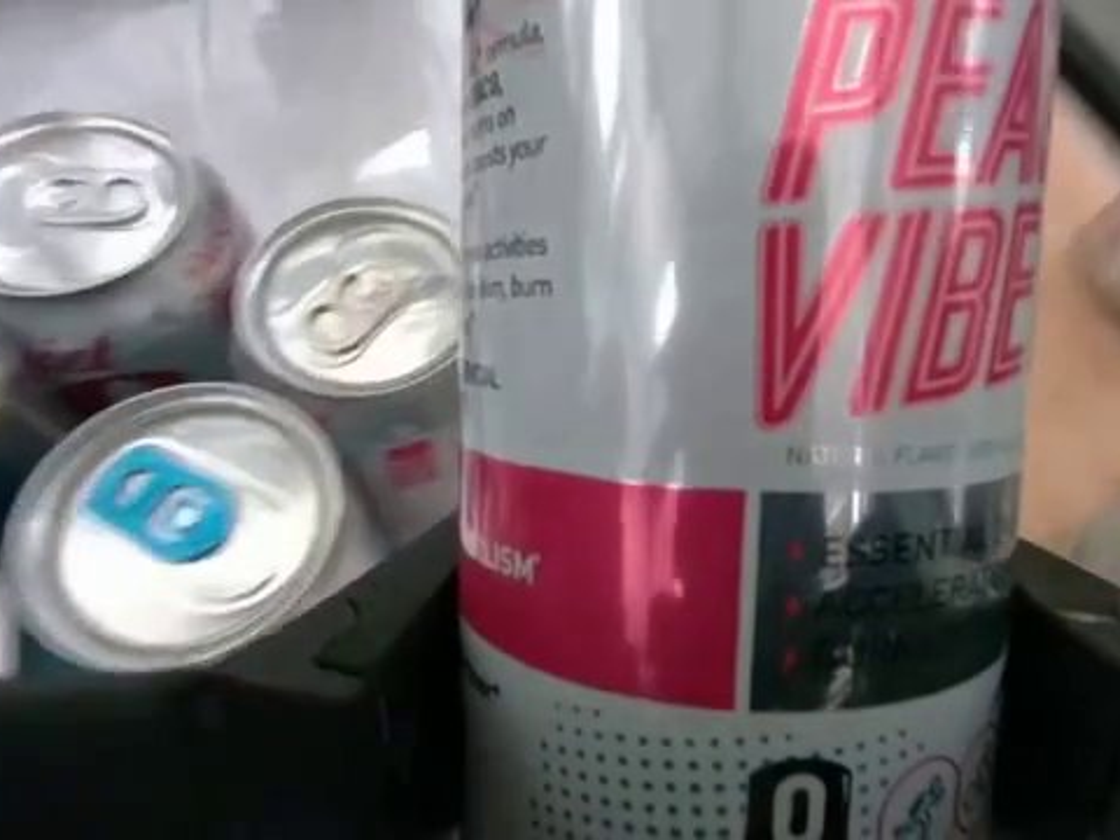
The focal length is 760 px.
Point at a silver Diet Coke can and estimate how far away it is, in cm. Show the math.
Location: (80, 225)
Edges: (16, 339), (191, 157)
Size in pixels = √((191 − 16)² + (339 − 157)²) = 252 px
Actual size ≈ 5.4 cm
Distance from the camera = focal length × actual size ÷ size in pixels = 760 × 5.4 ÷ 252 = 16.3 cm
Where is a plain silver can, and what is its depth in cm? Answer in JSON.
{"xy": [187, 533], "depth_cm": 12.9}
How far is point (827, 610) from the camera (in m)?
0.063
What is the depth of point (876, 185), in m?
0.061
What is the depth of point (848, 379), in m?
0.062
